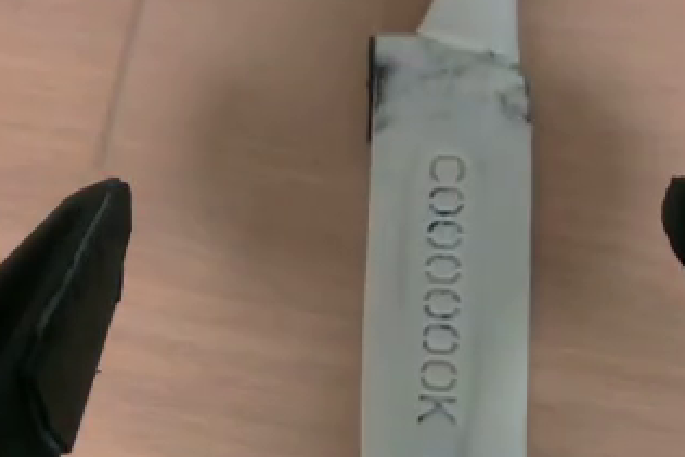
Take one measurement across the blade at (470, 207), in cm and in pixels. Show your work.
Real size ≈ 4.5 cm
Edge pixels: (370, 204), (532, 209)
Size in the image = √((532 - 370)² + (209 - 204)²) = 162 px
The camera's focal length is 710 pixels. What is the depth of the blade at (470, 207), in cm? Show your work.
Distance = focal length × real size / size in the image = 710 × 4.5 / 162 = 19.7 cm
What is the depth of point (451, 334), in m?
0.19
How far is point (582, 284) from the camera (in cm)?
20.7
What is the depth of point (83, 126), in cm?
23.4
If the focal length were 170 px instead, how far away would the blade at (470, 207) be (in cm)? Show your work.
Distance = focal length × real size / size in the image = 170 × 4.5 / 162 = 4.7 cm
